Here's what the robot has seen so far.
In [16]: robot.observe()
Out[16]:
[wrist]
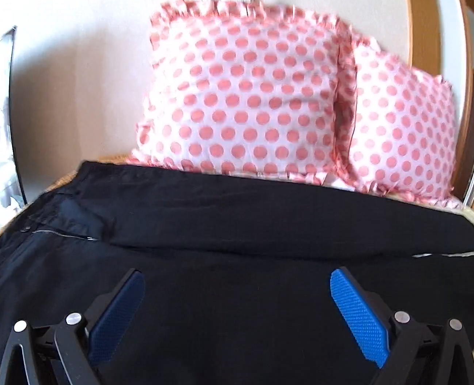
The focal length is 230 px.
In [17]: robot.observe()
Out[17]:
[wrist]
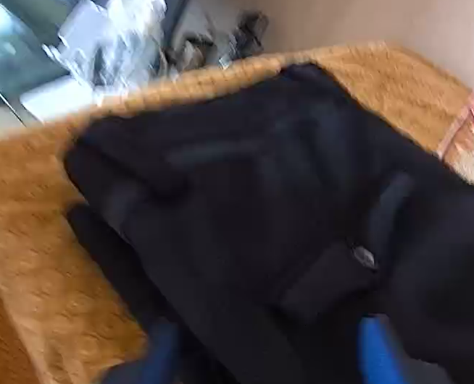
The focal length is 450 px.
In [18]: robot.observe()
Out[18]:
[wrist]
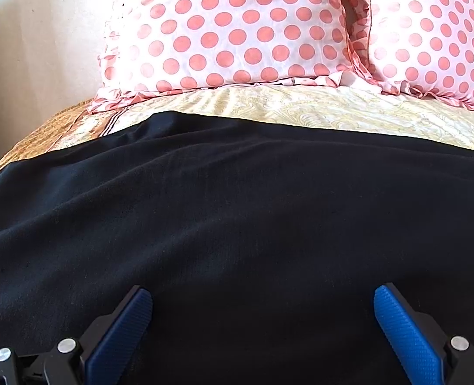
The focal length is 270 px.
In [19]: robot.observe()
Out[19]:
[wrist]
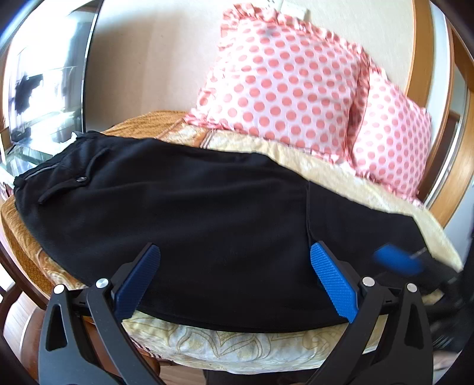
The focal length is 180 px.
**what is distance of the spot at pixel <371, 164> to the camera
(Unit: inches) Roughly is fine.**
18

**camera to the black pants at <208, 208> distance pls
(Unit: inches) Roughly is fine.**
7

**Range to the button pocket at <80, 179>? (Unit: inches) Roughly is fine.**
6

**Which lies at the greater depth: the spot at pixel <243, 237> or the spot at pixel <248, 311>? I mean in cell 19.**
spot at pixel <243, 237>

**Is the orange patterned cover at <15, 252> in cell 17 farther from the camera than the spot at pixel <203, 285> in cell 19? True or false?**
True.

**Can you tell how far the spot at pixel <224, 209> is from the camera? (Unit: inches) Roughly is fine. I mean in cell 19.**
7

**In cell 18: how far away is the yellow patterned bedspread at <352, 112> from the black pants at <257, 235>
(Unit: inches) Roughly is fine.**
10

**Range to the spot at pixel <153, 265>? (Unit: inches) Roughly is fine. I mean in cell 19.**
4

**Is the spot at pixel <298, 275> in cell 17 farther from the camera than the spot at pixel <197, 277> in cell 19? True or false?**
True.

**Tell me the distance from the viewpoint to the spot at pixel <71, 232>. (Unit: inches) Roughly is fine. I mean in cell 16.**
9

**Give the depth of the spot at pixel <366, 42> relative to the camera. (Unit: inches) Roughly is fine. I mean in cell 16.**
18

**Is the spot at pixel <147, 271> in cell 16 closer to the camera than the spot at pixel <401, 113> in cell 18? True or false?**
True.

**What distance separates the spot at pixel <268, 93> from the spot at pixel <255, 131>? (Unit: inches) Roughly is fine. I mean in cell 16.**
4

